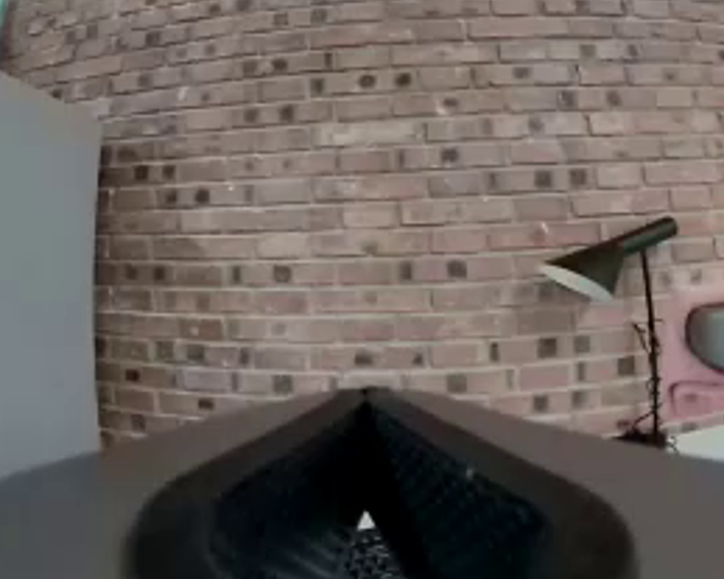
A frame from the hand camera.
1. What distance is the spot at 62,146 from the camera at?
Depth: 70.1 centimeters.
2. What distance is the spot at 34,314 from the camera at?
Depth: 67.7 centimeters.
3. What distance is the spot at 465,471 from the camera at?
Depth: 7.7 centimeters.
